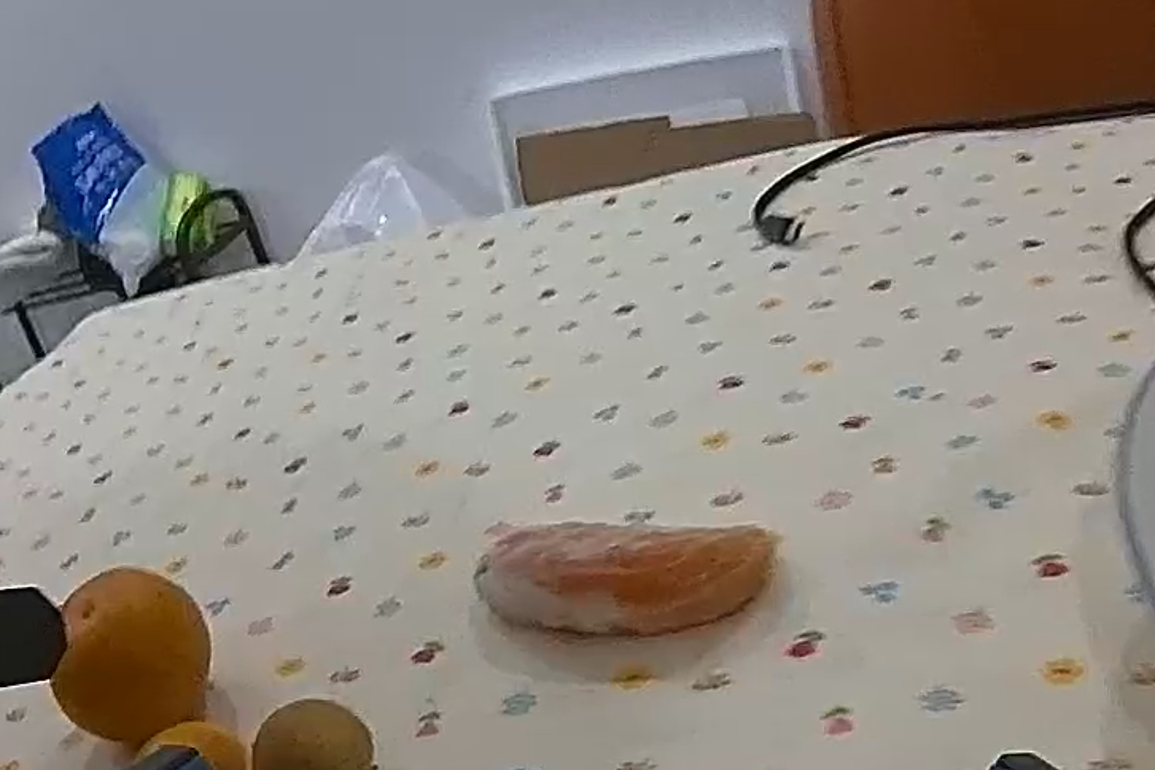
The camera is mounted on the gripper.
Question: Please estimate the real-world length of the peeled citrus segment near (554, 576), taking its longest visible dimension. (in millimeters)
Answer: about 66 mm

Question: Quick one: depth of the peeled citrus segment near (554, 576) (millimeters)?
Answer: about 258 mm

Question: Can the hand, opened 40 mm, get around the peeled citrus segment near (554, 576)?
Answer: yes

